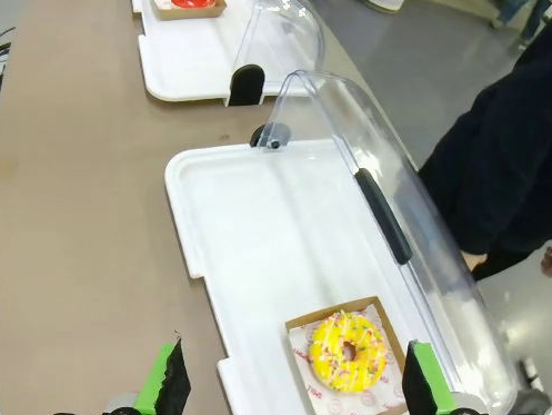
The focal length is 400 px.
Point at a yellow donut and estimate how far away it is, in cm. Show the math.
Position in the image: (344, 375)
Edge pixels: (322, 321), (372, 384)
Apparent span = √((372 - 322)² + (384 - 321)²) = 80 px
Physical span ≈ 9.2 cm
Distance = focal length · physical span / apparent span = 400 · 9.2 / 80 = 46.0 cm
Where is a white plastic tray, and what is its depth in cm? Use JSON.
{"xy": [280, 234], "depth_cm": 52.2}
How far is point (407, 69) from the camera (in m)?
2.607
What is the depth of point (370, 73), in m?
2.432
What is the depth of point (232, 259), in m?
0.485
